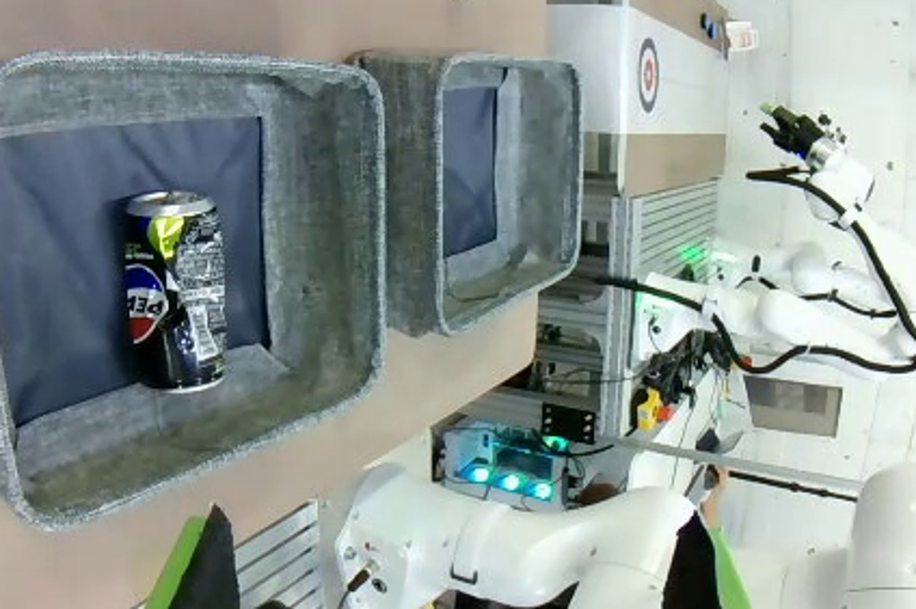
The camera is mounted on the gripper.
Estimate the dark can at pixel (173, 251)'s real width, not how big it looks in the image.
Best guess: 5.8 cm.

